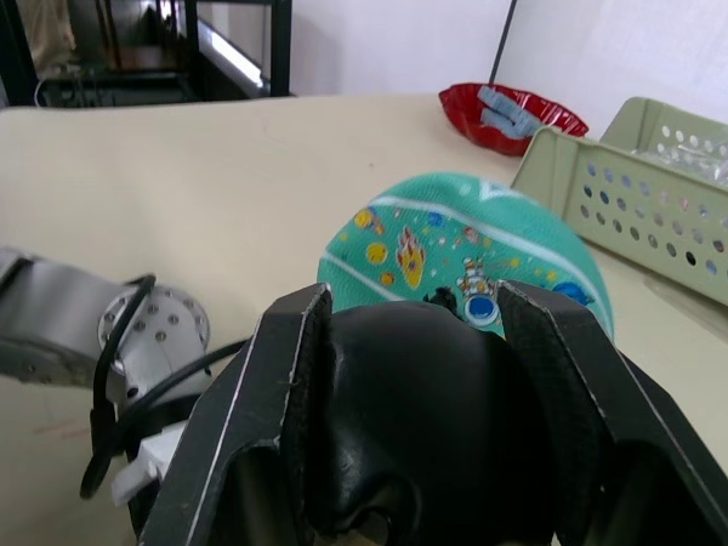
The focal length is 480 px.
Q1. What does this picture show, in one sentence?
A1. It shows a close-up view from a robot's gripper over a pale table, with a teal patterned item, a red dish and a green basket beyond it.

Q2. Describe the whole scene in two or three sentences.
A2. A black gripper reaches over a pale tabletop, with a rounded, shiny black object between its jaws and a teal cloth-like item with colorful cartoon space pictures just beyond. A red dish with wavy edges holding light blue pieces and a light green perforated basket sit toward the back right. On the left is a silver metal robot part with black cables, and a dark-framed structure stands in the background.

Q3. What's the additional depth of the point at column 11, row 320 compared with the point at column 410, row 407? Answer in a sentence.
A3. Along the viewing axis, the point at column 11, row 320 lies beyond the point at column 410, row 407 by 173 mm.

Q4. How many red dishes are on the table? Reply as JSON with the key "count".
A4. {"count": 1}

